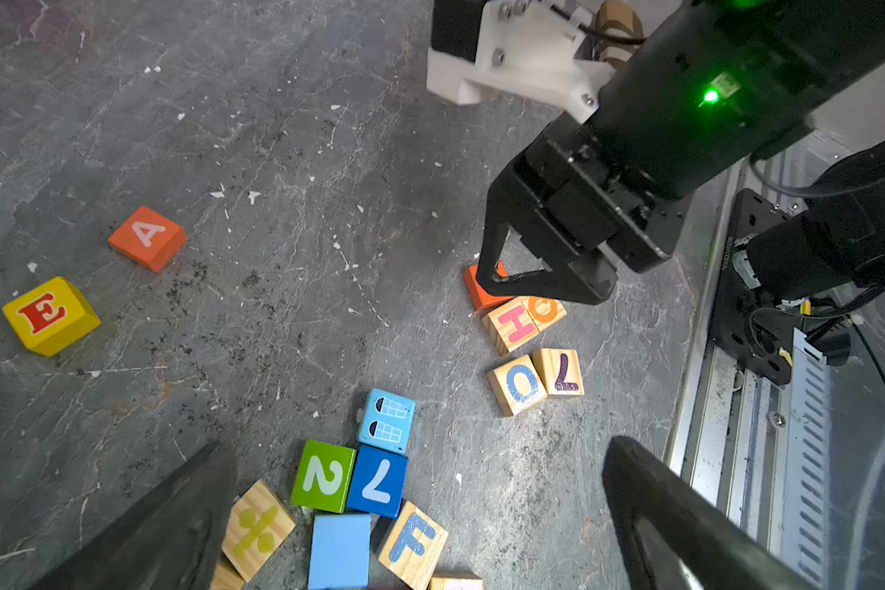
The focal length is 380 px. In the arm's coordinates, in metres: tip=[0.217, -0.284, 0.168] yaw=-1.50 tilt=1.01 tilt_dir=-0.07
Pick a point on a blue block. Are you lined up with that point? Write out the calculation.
Blue block: at (339, 536)
Where the gripper would land if lowered straight down: (368, 476)
Offset right in the picture: about -0.014 m
Offset up in the picture: about -0.026 m
Picture right, in the arm's axes = (cos(yaw), sin(yaw)) = (cos(-1.50), sin(-1.50)) = (0.071, -0.997)
Picture up, in the arm's axes = (-sin(yaw), cos(yaw)) = (0.997, 0.071)
Move = offset right * picture right + offset up * picture up = -0.014 * (0.071, -0.997) + (-0.026) * (0.997, 0.071) = (-0.027, 0.012) m
Goal = tip + move = (0.217, -0.284) + (-0.027, 0.012) = (0.190, -0.272) m
Length of the move = sqrt((-0.027)^2 + 0.012^2) = 0.030 m
Lined up (within 0.02 m)? 0.030 >= 0.02, so no
